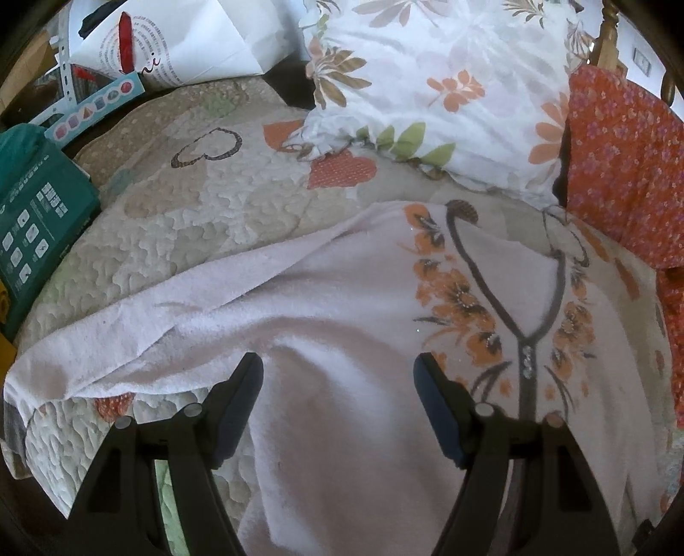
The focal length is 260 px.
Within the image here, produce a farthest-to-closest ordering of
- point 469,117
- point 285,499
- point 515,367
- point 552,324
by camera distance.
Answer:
point 469,117
point 552,324
point 515,367
point 285,499

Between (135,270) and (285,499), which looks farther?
(135,270)

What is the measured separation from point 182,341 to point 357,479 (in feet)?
0.502

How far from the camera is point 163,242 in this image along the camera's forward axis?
0.709 ft

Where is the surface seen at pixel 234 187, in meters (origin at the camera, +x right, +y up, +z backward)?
(-0.119, 0.113, -0.268)

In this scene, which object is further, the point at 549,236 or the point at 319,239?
the point at 549,236

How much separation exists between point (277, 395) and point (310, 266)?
11.5 cm

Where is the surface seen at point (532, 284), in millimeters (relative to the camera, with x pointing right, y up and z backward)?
(205, 2, -224)

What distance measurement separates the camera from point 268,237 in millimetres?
233

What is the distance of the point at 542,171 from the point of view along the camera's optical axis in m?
0.274

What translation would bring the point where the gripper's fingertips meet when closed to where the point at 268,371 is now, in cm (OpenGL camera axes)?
(-4.3, -1.8, -2.3)

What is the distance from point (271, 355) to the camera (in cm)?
16.2

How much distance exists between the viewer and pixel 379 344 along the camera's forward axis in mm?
190

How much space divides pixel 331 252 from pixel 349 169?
134 mm

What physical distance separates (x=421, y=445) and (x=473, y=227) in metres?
0.232

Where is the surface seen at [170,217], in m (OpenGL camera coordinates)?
(-0.181, 0.074, -0.234)

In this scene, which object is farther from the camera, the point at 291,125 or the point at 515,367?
the point at 291,125

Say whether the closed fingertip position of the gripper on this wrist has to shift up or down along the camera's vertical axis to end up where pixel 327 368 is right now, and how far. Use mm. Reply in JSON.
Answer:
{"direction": "down", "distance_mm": 22}

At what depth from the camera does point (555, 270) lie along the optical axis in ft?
0.774

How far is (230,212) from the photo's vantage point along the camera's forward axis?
0.246 m

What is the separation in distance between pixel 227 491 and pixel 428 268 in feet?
0.781

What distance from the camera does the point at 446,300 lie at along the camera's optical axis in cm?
21.3

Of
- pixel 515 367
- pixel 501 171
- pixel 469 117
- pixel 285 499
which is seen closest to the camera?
pixel 285 499

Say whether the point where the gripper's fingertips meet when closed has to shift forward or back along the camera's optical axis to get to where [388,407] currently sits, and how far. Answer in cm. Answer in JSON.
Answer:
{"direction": "forward", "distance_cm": 3.3}

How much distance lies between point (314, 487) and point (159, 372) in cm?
13.0

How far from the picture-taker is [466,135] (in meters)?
0.270

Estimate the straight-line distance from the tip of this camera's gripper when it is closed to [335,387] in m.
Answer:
0.052
